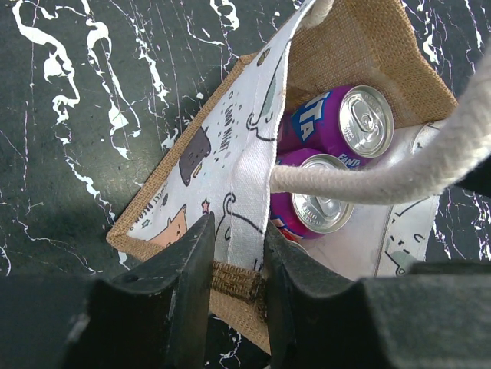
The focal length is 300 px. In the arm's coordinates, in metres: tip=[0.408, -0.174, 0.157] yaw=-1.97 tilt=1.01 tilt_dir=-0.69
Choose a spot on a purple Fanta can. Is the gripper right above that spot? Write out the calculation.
Purple Fanta can: at (347, 123)
Spot straight below the gripper: (236, 224)
Error right in the image ≈ 0.096 m
Error up in the image ≈ 0.069 m
Image right, in the arm's axes = (cos(yaw), sin(yaw)) = (cos(-1.97), sin(-1.97)) = (-0.389, -0.921)
Image up, in the arm's axes = (-sin(yaw), cos(yaw)) = (0.921, -0.389)
Move = error right · image right + error up · image up = 0.096 · (-0.389, -0.921) + 0.069 · (0.921, -0.389) = (0.026, -0.115) m
Target = tip + move = (0.408, -0.174) + (0.026, -0.115) = (0.434, -0.289) m
Length of the move = √(0.026² + (-0.115)²) = 0.118 m
Lined up (within 0.02 m)? 0.118 ≥ 0.02, so no
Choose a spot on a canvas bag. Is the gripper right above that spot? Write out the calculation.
Canvas bag: at (364, 44)
Spot straight below the gripper: (236, 224)
Error right in the image ≈ 0.097 m
Error up in the image ≈ 0.120 m
Image right, in the arm's axes = (cos(yaw), sin(yaw)) = (cos(-1.97), sin(-1.97)) = (-0.389, -0.921)
Image up, in the arm's axes = (-sin(yaw), cos(yaw)) = (0.921, -0.389)
Move = error right · image right + error up · image up = 0.097 · (-0.389, -0.921) + 0.120 · (0.921, -0.389) = (0.073, -0.136) m
Target = tip + move = (0.408, -0.174) + (0.073, -0.136) = (0.481, -0.310) m
Length of the move = √(0.073² + (-0.136)²) = 0.154 m
Lined up (within 0.02 m)? 0.154 ≥ 0.02, so no
